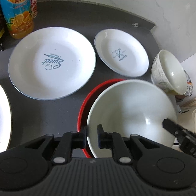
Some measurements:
(1) Tell me if the red plate at 85,102 is farther away than the white bowl at 131,111. (Y/N)
Solution: N
(2) How far back from the lens is point 14,68? Tell me briefly.
Solution: Its depth is about 192 mm.
(3) What's the range from the camera to point 130,50? Tell me briefly.
Solution: It's about 332 mm away.
